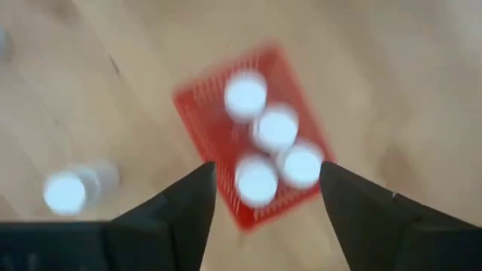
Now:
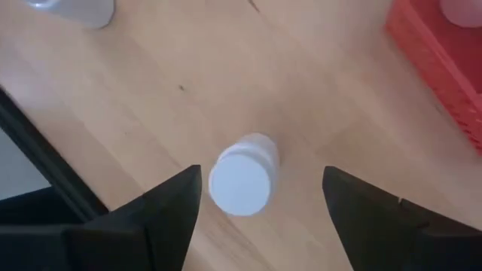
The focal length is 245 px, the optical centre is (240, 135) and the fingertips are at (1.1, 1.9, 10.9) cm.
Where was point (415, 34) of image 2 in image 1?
[184, 115]
